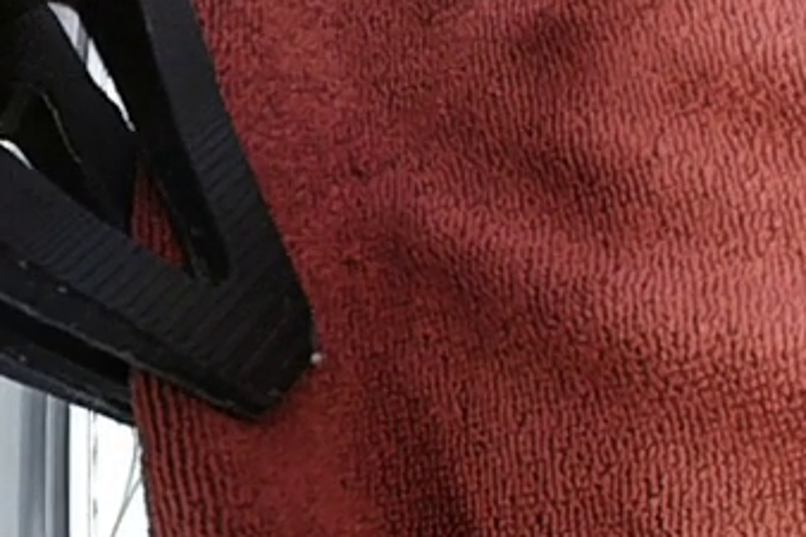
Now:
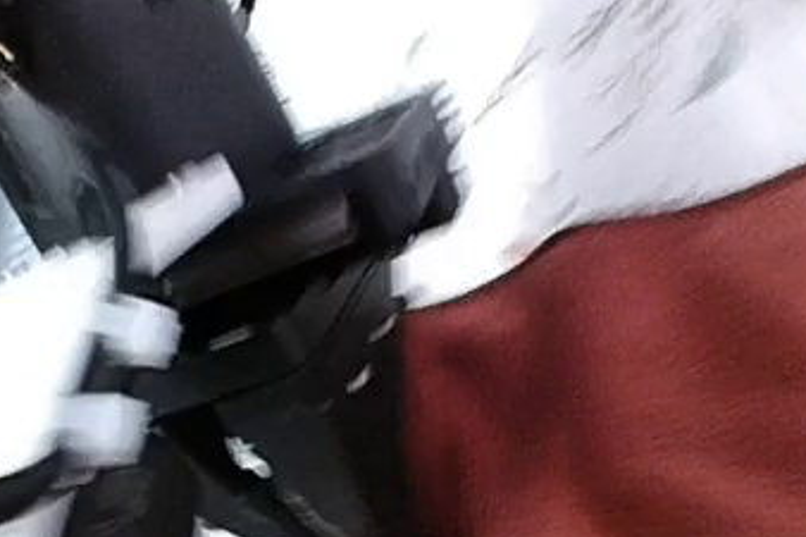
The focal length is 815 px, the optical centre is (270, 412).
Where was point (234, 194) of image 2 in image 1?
out of view
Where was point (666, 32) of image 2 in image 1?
out of view
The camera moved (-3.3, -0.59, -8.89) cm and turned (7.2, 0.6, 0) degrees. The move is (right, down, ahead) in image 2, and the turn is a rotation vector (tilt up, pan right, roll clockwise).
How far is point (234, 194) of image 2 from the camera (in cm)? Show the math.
Same point in image 1: out of view, so can't triangulate
Depth by eye ~ 13.1 cm
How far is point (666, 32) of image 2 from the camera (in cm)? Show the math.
Same point in image 1: out of view, so can't triangulate
Depth by eye ~ 19.0 cm
